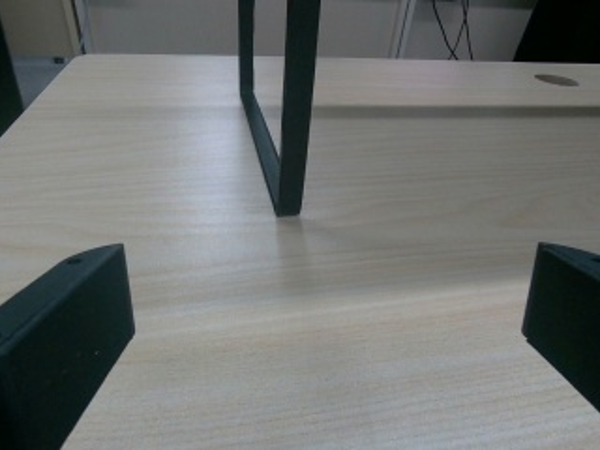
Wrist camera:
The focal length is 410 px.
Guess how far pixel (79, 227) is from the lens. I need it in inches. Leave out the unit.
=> 8.9
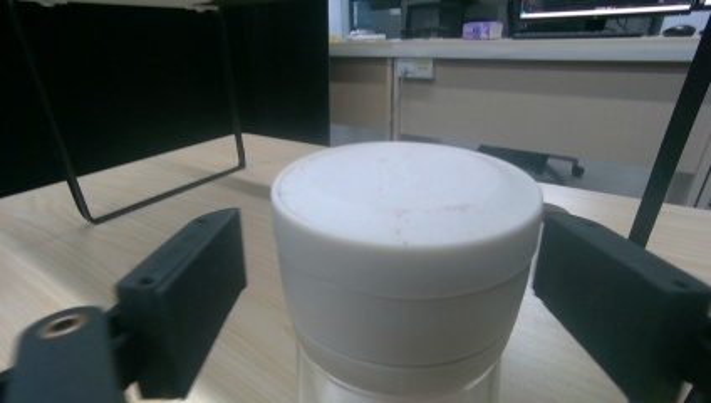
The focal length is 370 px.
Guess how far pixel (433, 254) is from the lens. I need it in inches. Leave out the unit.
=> 2.8
